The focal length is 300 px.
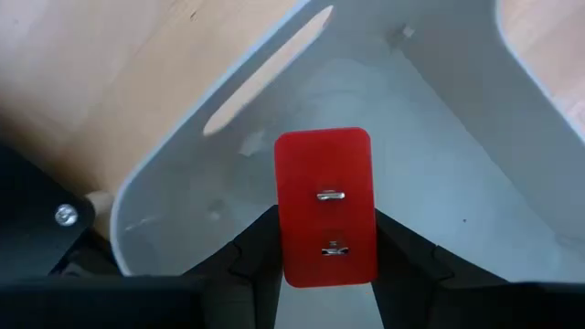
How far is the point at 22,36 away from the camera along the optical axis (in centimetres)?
14.9

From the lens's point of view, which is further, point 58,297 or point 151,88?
point 151,88

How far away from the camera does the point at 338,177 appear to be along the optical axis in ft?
0.276

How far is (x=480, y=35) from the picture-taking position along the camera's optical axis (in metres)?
0.141

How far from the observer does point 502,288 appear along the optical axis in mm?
42

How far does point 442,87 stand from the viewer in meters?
0.157

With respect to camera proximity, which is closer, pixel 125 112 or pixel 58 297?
pixel 58 297

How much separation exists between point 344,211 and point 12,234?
0.531ft

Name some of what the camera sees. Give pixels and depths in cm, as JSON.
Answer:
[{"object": "small red block", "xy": [325, 206], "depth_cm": 8.4}]

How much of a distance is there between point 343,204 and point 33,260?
15.5cm

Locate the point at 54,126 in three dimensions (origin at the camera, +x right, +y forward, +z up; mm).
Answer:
(-128, 155, 22)

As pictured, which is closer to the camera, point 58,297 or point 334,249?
point 58,297

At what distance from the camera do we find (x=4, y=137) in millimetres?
155

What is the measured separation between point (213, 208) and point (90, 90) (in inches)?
3.51

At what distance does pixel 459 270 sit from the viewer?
6.1 centimetres

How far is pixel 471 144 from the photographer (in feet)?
0.530

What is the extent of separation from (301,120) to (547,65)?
0.138 meters

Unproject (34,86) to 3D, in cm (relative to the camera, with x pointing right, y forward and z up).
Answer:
(-13.6, 15.2, 4.2)
